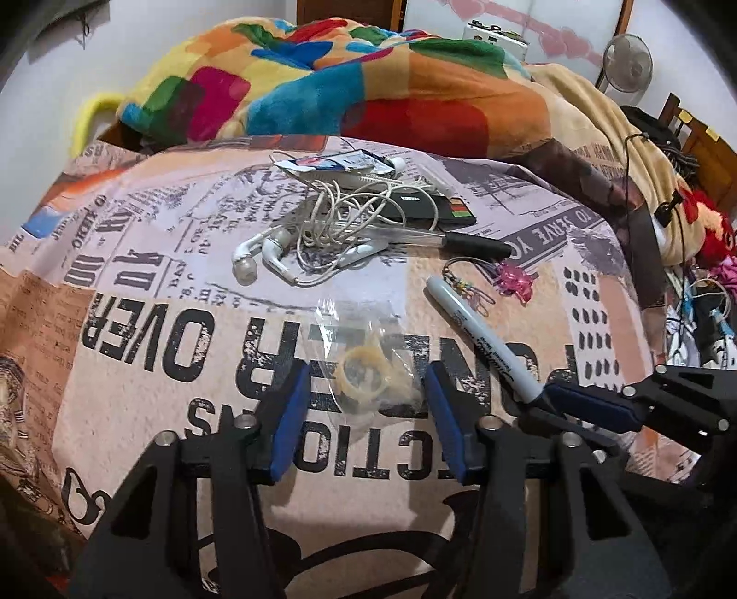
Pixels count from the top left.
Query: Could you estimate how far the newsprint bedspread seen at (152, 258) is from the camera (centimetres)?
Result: 15.3 cm
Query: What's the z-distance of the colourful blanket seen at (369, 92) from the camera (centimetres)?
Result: 26.8 cm
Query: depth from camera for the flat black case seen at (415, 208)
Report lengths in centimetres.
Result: 16.2 cm
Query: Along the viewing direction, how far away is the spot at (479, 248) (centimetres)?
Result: 16.2 cm
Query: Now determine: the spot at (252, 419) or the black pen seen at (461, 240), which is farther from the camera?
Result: the black pen seen at (461, 240)
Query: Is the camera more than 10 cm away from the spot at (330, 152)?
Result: yes
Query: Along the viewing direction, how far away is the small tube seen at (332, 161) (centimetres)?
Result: 15.8 cm
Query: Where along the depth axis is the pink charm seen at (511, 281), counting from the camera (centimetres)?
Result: 15.5 cm
